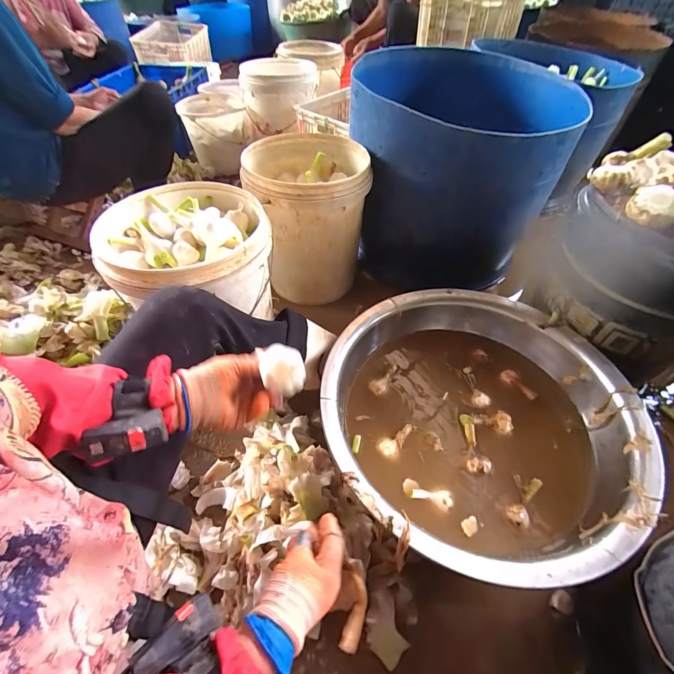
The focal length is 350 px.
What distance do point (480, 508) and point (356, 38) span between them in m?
2.810

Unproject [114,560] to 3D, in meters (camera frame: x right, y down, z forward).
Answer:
(-0.201, 0.201, 0.311)

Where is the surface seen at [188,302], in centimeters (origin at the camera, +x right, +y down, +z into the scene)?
(-22.2, -5.1, 51.6)

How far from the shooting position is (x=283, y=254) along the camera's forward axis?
36.75 inches

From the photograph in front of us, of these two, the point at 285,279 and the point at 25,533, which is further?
the point at 285,279

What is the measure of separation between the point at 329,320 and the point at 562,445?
662mm

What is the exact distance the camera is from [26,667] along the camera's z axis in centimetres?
20.3

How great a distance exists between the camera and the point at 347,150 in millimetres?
939

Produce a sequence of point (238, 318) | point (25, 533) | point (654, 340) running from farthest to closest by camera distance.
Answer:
point (654, 340), point (238, 318), point (25, 533)

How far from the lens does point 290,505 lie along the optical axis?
1.954 ft

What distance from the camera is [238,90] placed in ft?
4.900

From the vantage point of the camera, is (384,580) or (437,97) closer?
(384,580)

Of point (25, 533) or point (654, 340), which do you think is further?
point (654, 340)

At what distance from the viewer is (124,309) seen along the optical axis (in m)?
0.846

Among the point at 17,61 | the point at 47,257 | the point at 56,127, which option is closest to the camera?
the point at 17,61

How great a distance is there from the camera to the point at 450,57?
1.100 meters

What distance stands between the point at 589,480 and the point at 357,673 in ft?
1.707

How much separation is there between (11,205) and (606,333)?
1.882 metres

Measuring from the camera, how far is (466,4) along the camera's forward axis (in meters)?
1.483

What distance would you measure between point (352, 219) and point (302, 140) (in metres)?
0.323

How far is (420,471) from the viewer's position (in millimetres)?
631

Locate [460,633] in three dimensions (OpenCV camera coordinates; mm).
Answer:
(216, 520, 605)

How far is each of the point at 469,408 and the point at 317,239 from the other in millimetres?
533
